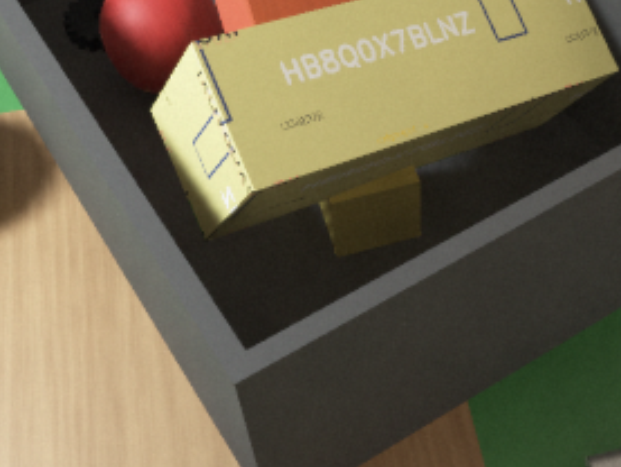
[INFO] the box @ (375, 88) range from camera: 0.500 m
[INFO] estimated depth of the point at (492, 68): 0.524 m
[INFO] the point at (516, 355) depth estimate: 0.537 m
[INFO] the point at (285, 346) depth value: 0.428 m
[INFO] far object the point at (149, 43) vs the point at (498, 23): the point at (149, 43)
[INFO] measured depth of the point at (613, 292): 0.546 m
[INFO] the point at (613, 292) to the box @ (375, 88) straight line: 0.154 m
